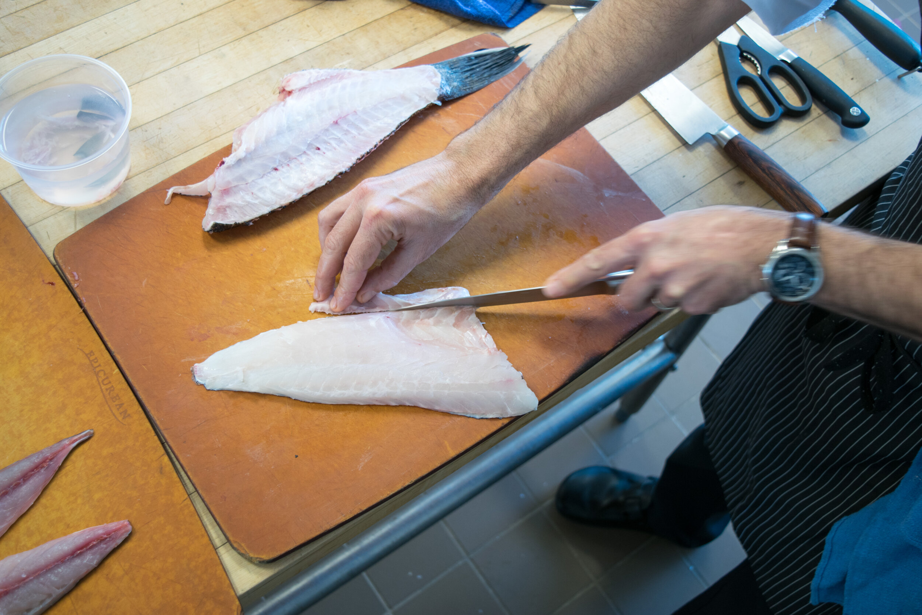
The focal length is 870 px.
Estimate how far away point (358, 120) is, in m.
0.91
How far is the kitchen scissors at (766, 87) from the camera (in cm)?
100.8
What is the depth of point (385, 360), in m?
0.84
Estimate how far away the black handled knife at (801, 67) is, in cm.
100.0
